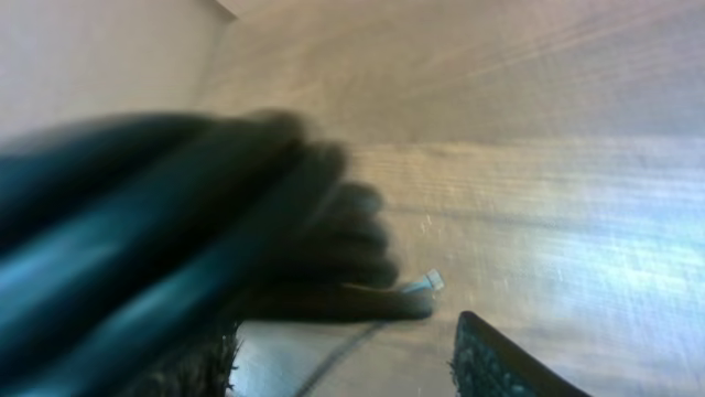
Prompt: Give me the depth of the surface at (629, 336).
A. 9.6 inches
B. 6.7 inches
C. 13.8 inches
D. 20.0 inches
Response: A

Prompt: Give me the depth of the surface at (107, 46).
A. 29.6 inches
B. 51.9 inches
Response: A

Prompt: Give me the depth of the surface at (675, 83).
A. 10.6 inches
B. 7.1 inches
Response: A

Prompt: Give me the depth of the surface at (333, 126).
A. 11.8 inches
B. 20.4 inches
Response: B

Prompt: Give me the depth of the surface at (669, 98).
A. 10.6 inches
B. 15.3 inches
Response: A

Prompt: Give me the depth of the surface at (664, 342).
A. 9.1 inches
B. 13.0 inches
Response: A

